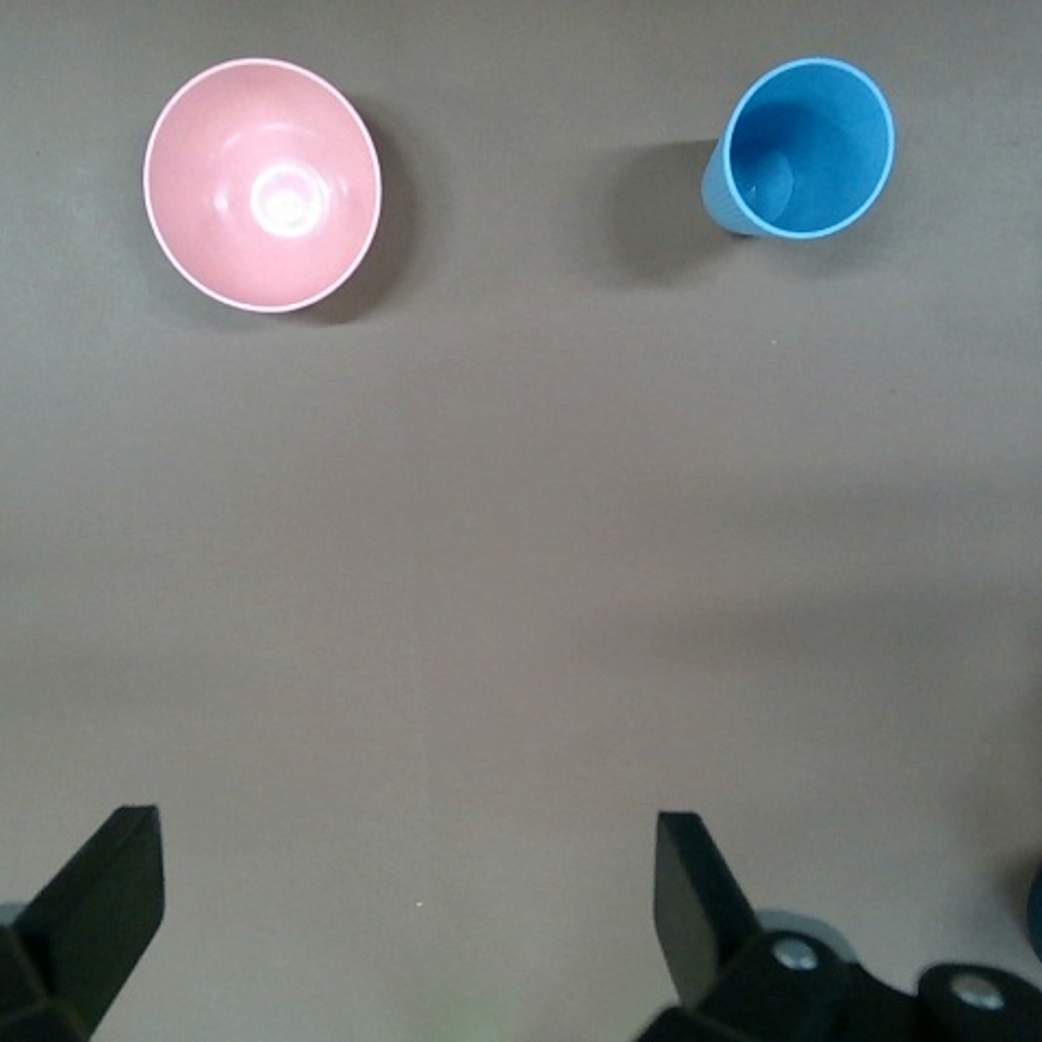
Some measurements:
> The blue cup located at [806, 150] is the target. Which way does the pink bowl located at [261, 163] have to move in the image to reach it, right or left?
right
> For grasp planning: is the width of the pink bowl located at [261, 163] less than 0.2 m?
yep
